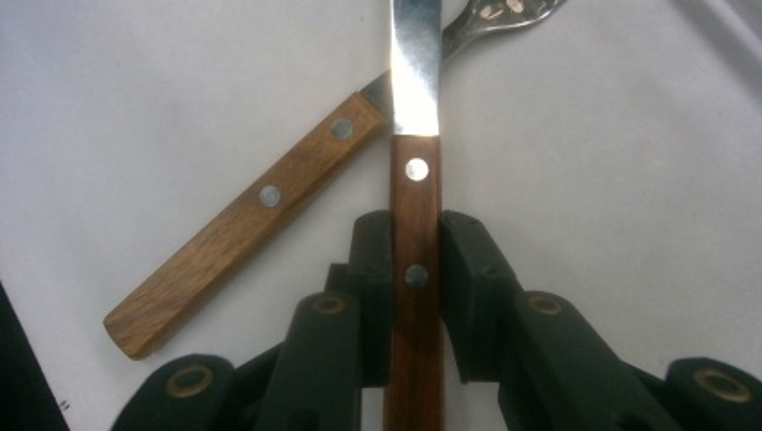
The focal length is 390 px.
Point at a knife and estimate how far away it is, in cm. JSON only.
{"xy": [416, 385], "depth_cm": 8.4}
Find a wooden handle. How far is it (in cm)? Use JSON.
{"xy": [151, 313], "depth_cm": 10.7}
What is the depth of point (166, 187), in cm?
12.3
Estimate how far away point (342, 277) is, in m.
0.08
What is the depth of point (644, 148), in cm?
11.0
